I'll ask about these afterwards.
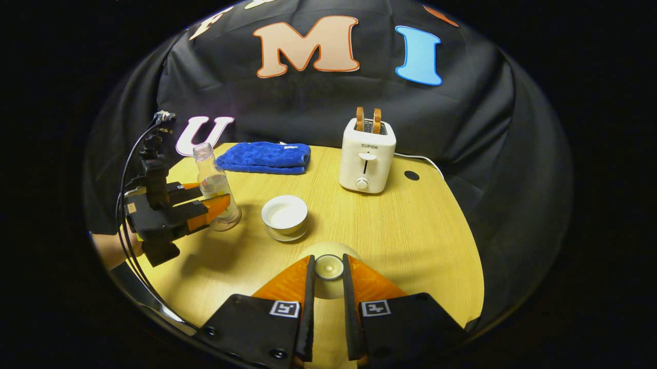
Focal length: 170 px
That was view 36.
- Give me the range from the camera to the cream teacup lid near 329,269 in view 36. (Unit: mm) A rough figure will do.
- 128 mm
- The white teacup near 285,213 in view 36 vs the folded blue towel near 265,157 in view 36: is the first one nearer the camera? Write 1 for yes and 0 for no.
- 1
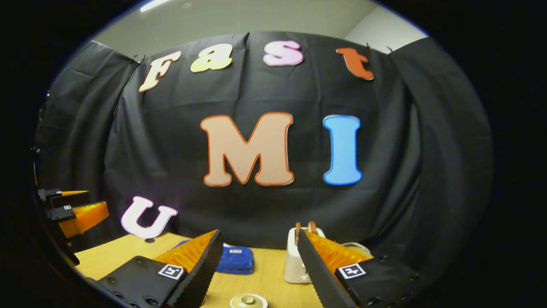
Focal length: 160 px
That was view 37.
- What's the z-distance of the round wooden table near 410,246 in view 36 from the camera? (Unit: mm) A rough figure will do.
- 305 mm
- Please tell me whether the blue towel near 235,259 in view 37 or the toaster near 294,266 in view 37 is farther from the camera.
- the blue towel
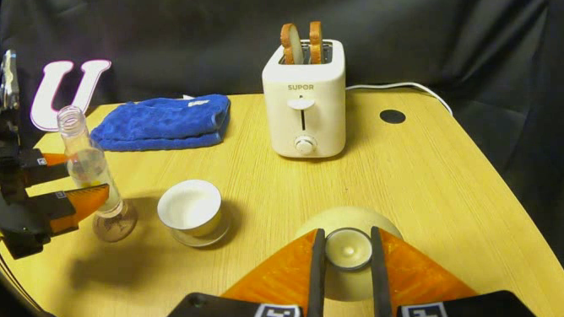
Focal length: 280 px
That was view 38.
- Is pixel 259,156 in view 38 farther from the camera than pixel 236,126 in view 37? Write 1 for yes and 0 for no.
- 0
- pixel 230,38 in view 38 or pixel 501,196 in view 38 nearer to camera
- pixel 501,196 in view 38
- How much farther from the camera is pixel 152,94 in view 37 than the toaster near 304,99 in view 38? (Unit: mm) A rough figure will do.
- 294 mm
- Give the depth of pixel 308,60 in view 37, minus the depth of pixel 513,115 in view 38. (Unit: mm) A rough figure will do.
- 158 mm
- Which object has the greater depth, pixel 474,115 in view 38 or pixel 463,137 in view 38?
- pixel 474,115 in view 38
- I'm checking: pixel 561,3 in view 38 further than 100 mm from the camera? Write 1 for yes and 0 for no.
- 1
